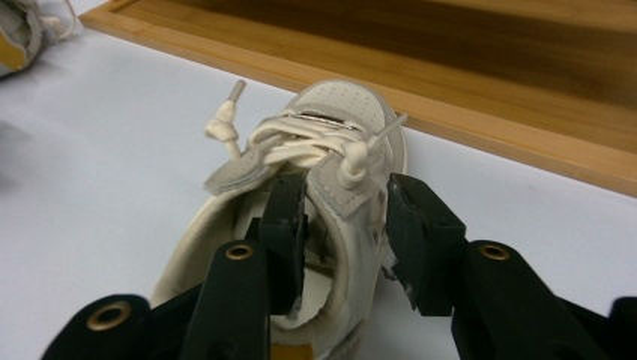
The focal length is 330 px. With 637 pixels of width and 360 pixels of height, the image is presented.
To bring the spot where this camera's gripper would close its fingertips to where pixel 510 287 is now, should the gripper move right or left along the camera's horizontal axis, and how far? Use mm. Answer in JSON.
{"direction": "right", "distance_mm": 27}

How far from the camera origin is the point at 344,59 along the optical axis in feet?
0.771

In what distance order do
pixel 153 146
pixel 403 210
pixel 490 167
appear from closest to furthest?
pixel 403 210 < pixel 490 167 < pixel 153 146

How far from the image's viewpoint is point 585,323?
2.41 inches

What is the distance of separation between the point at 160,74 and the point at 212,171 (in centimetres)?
11.6

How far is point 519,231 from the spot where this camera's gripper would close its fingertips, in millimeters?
94

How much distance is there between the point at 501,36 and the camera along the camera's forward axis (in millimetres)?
238

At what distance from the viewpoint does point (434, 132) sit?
18.9 centimetres

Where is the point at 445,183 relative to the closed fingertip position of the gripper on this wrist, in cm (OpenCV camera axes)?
(5.8, -0.7, 5.7)

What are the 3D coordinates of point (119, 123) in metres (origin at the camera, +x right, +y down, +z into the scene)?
(-0.133, -0.039, 0.218)

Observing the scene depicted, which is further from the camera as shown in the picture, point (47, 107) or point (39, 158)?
point (47, 107)

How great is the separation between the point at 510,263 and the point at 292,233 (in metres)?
0.046

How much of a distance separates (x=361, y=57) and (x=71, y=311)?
8.77 inches

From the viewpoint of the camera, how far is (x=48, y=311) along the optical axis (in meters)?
0.144

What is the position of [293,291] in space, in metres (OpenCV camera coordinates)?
(-0.005, 0.025, 0.075)

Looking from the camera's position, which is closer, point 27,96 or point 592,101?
point 592,101

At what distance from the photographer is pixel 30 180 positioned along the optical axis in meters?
0.192

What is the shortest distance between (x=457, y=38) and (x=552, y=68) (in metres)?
0.066

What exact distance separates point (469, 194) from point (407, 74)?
0.097 metres

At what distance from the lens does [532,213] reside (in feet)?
0.510

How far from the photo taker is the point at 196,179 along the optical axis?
0.184m

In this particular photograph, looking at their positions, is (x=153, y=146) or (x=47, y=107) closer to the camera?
(x=153, y=146)

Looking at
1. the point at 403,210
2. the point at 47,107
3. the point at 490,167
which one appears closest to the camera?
the point at 403,210

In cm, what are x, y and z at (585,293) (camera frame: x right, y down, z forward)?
(10.9, 4.6, 13.2)

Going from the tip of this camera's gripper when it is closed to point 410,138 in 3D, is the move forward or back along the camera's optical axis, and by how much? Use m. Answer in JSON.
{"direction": "forward", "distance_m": 0.078}

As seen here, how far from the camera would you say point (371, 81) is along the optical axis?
0.217 meters

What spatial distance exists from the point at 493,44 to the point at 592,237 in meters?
0.152
